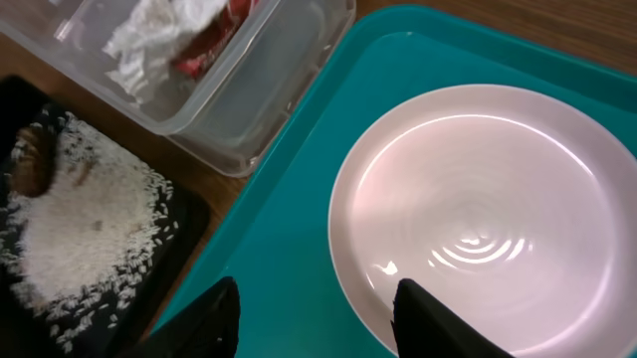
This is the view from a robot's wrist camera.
the pink plate seen at (478, 209) separation from fingertips:
16.4 cm
